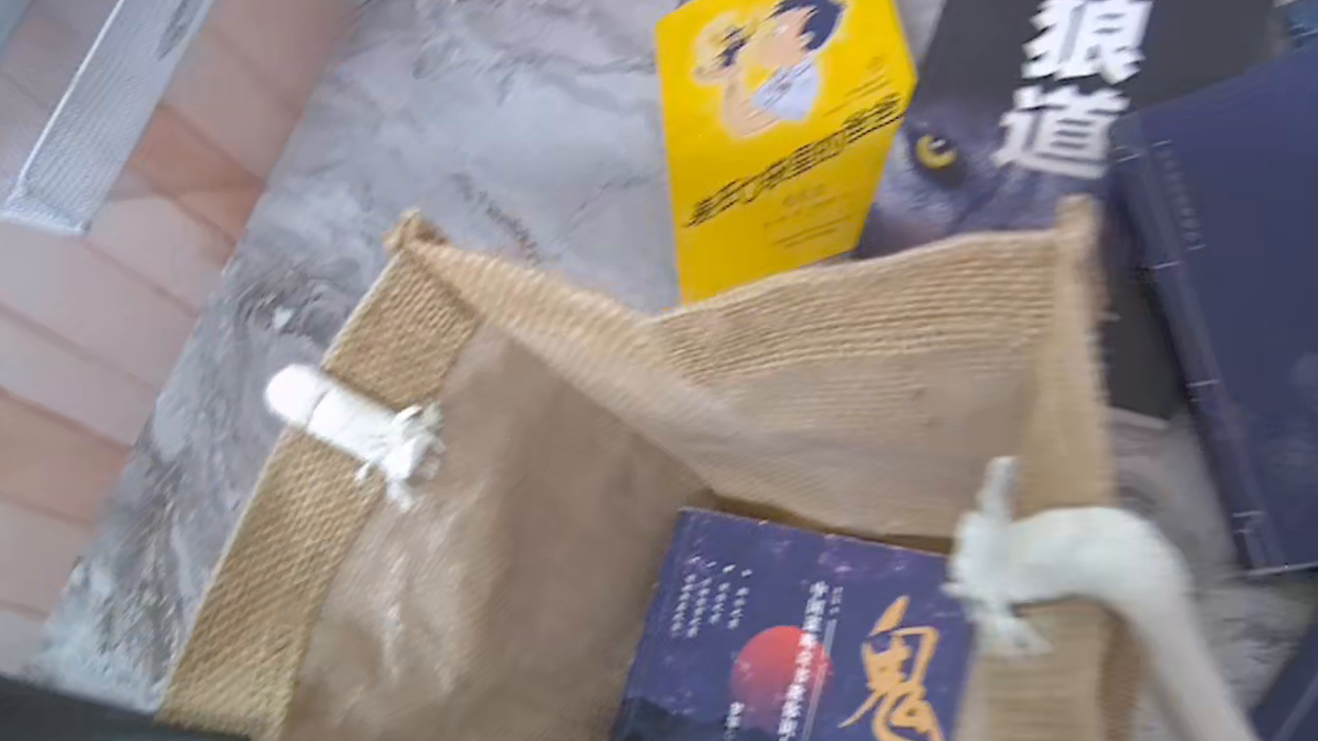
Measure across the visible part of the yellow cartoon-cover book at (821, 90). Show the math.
True size ≈ 14.5 cm
Opposite edges: (665, 134), (911, 65)
Size in the image = √((911 − 665)² + (134 − 65)²) = 255 px
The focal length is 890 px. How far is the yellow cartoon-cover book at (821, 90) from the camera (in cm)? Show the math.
Distance = focal length × true size ÷ size in the image = 890 × 14.5 ÷ 255 = 50.6 cm
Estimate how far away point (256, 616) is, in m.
0.241
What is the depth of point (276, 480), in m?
0.246
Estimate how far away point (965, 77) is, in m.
0.449
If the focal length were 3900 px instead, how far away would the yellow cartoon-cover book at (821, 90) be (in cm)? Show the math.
Distance = focal length × true size ÷ size in the image = 3900 × 14.5 ÷ 255 = 221.8 cm
